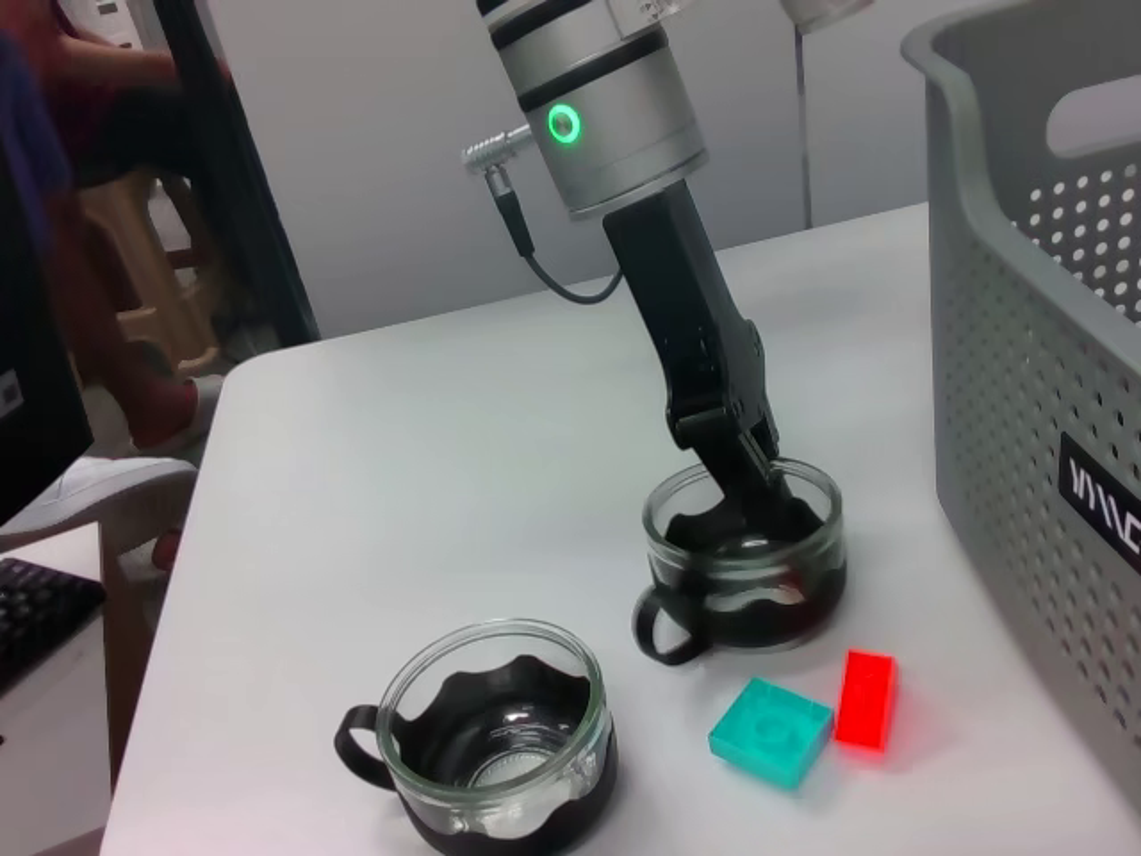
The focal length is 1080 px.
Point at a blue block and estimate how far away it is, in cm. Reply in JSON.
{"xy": [774, 732], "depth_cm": 36.4}
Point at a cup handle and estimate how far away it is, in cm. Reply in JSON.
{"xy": [350, 748], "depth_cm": 37.0}
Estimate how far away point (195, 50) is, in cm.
101.5
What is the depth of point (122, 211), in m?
2.197
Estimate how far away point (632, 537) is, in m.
0.480
